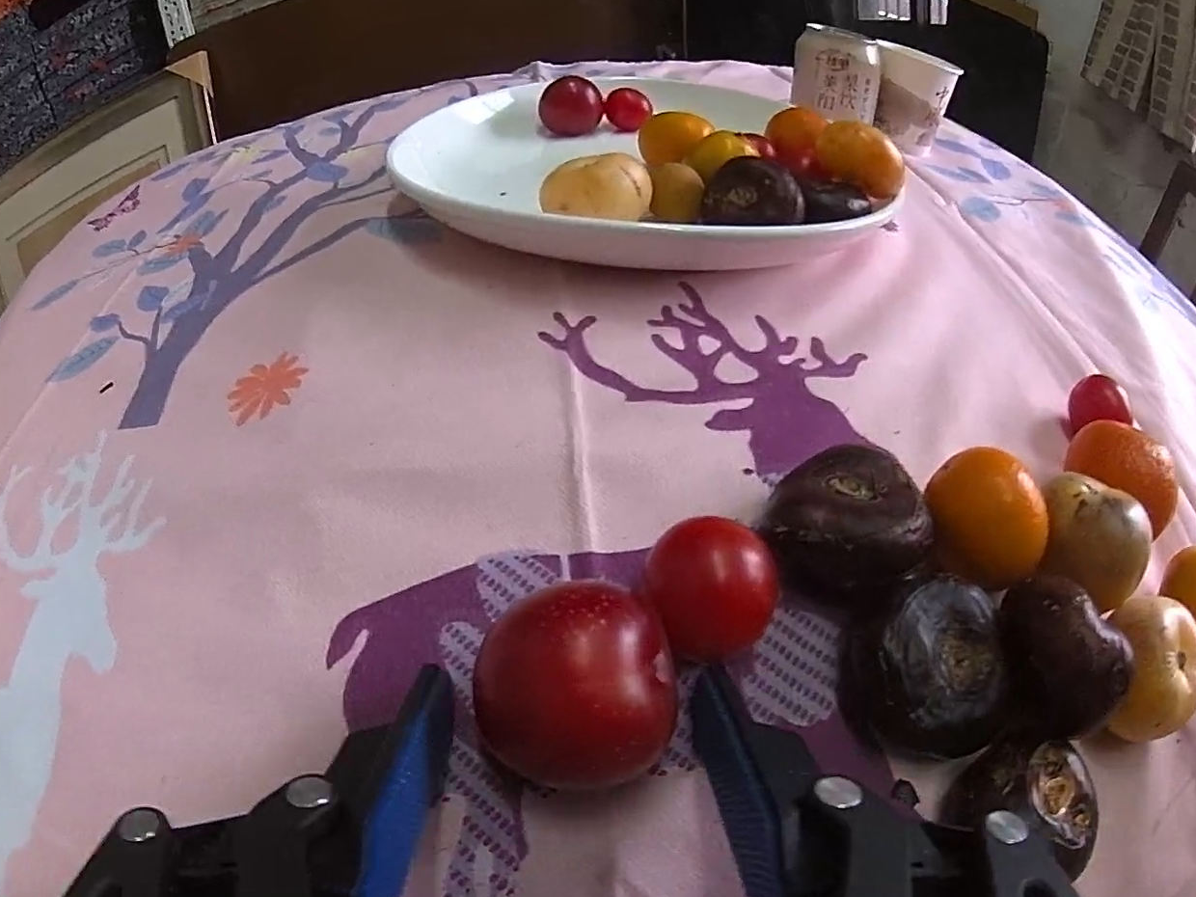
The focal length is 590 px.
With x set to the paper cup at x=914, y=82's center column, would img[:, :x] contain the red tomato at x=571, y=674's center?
yes
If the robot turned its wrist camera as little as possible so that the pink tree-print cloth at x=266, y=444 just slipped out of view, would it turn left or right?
right
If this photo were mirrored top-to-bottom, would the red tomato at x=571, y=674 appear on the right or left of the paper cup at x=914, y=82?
left
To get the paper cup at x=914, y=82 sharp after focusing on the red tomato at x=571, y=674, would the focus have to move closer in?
no
